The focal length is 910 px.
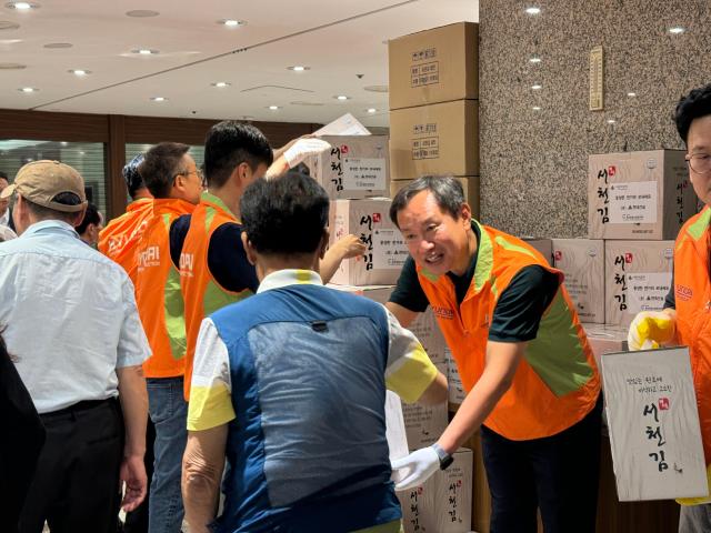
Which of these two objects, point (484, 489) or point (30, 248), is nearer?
point (30, 248)

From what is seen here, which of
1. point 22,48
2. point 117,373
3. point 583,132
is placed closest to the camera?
point 117,373

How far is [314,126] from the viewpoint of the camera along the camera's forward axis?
16141 millimetres

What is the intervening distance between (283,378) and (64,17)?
6252mm

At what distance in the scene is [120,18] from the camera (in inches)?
279

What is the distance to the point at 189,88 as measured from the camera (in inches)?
441

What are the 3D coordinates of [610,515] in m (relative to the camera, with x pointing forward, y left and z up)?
(3.13, -0.88, -0.86)

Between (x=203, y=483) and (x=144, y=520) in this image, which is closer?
(x=203, y=483)

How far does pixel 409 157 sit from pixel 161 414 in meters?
1.53

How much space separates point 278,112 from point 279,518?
1306 centimetres

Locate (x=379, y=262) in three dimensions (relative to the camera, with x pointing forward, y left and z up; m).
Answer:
(3.56, -0.09, 0.02)

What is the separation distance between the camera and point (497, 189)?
12.6 ft

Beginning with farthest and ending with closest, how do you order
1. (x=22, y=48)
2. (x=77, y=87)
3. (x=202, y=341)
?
(x=77, y=87)
(x=22, y=48)
(x=202, y=341)

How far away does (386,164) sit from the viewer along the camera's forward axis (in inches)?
148

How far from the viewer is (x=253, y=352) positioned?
1505 millimetres

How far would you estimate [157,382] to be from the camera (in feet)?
10.3

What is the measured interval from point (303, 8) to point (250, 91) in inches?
188

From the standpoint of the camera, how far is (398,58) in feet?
12.9

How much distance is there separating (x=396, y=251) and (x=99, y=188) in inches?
462

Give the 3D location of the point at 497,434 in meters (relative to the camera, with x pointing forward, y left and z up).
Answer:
(2.51, -0.39, -0.47)

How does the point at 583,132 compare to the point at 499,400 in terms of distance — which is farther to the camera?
the point at 583,132

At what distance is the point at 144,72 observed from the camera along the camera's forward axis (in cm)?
992

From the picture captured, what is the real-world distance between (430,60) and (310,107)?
32.1 feet
